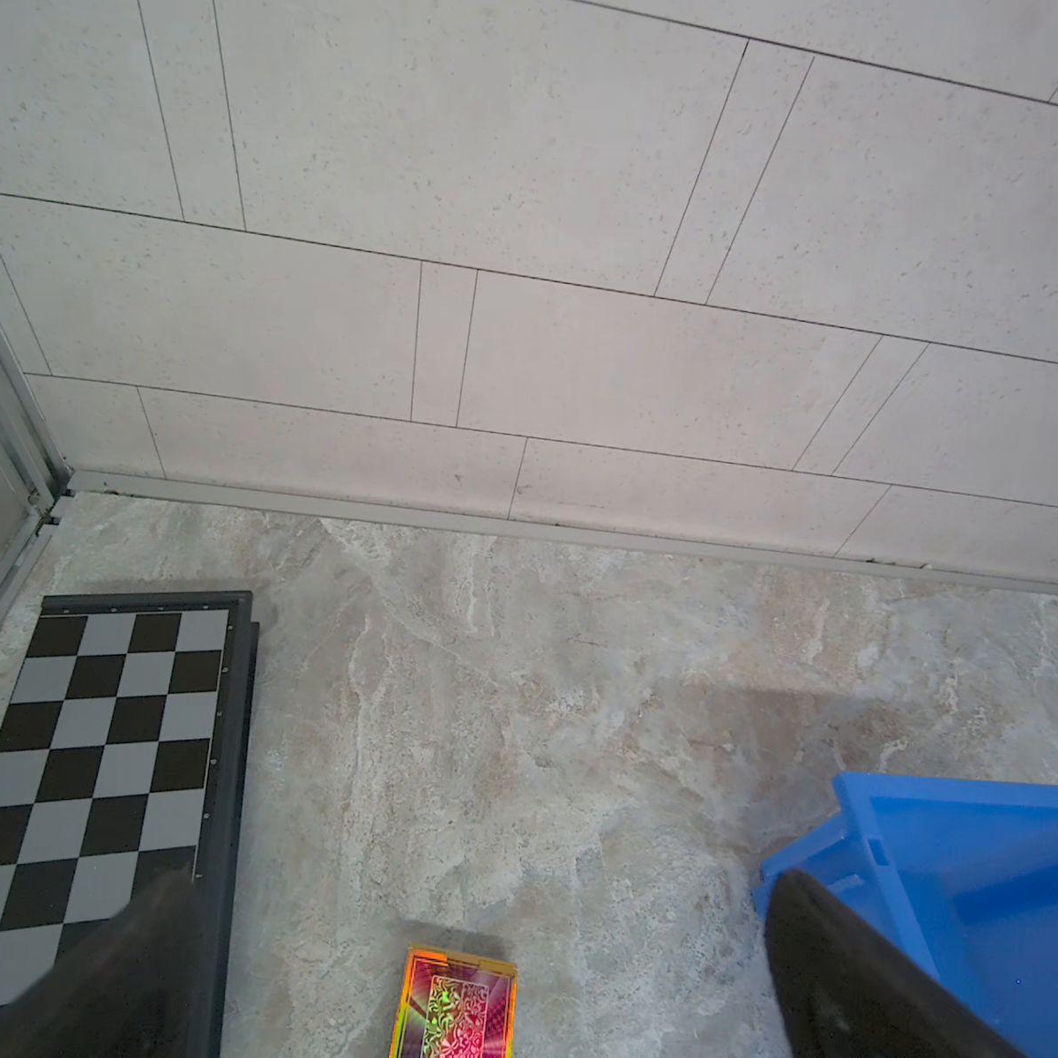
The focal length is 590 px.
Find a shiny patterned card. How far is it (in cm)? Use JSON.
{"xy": [460, 989], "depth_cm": 29.4}
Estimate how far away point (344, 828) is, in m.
0.346
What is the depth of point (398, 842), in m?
0.346
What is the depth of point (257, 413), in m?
0.457
